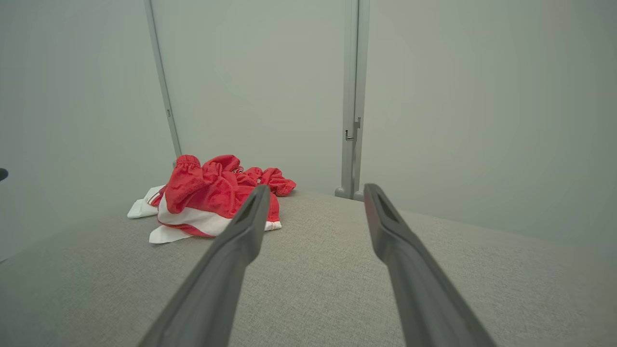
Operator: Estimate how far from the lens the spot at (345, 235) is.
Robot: 37.7 centimeters.
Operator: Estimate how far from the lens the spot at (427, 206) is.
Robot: 70.5 centimeters.
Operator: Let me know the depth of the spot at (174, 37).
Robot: 99.5 centimeters.
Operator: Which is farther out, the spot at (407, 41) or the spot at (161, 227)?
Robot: The spot at (407, 41).
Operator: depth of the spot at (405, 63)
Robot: 62.2 centimeters.
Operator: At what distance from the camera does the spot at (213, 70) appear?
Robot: 94.9 centimeters.
